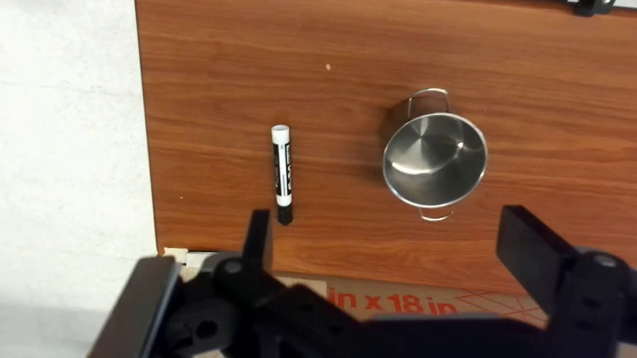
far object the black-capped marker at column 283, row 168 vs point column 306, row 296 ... The black-capped marker at column 283, row 168.
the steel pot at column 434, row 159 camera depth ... 17.3 in.
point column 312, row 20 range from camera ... 15.3 in.
